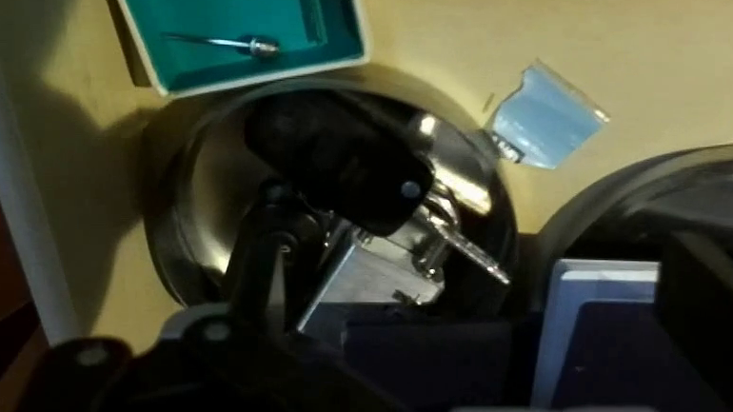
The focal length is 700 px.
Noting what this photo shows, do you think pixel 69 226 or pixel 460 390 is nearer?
pixel 69 226

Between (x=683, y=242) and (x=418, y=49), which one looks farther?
(x=418, y=49)

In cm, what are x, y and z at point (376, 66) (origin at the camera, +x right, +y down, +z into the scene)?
(0.3, -4.6, 22.8)

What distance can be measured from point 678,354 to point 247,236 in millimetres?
148

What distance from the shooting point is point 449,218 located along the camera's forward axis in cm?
24.7

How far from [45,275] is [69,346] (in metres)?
0.101

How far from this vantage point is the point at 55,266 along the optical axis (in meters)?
0.196

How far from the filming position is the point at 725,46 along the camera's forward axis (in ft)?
0.707

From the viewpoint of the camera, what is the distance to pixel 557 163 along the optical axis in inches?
9.56

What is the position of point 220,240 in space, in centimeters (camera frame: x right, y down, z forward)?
(-5.5, 1.3, 26.2)

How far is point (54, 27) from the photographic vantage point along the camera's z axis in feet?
0.606

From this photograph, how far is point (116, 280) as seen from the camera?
0.761 feet

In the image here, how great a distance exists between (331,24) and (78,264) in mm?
107

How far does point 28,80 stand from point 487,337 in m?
0.166

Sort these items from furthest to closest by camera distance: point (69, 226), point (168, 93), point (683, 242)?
point (168, 93)
point (69, 226)
point (683, 242)

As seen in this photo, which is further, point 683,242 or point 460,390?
point 460,390

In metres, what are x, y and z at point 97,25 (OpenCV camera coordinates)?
(-0.083, -0.056, 0.209)

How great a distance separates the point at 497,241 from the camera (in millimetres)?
252

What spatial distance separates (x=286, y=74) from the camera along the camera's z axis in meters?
0.218

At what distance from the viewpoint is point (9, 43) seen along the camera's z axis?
16.5 centimetres

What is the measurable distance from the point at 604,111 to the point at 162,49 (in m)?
0.145

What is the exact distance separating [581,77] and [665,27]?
0.028 meters

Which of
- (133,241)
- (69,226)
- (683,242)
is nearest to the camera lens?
(683,242)
